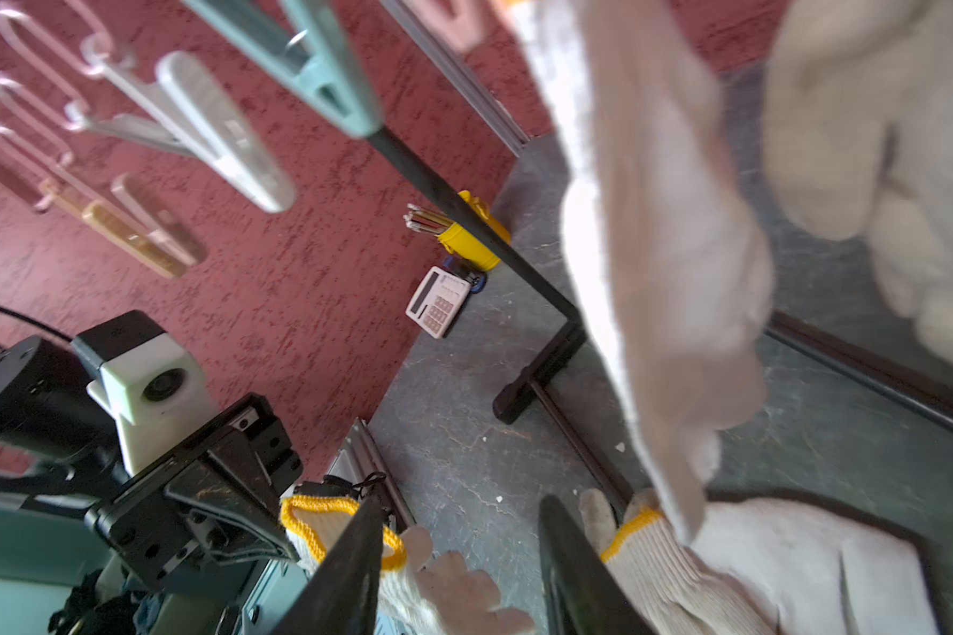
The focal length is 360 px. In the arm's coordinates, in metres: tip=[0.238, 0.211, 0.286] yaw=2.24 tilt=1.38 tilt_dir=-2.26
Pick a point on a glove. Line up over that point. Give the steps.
Glove: at (683, 599)
Where the gripper would land: below the image
Offset right in the image ≈ -0.029 m
Offset up in the image ≈ 0.018 m
Image right, in the arm's axes = (cos(yaw), sin(yaw)) = (cos(2.24), sin(2.24)) = (-0.620, 0.784)
Image up, in the arm's axes = (-sin(yaw), cos(yaw)) = (-0.784, -0.620)
Move = offset right * image right + offset up * image up = -0.029 * (-0.620, 0.784) + 0.018 * (-0.784, -0.620) = (0.004, -0.034) m
Target = tip + move = (0.238, 0.211) + (0.004, -0.034) = (0.242, 0.177) m
Length of the move = sqrt(0.004^2 + (-0.034)^2) = 0.034 m
Lined up before moving (within 0.02 m)? 0.034 >= 0.02, so no
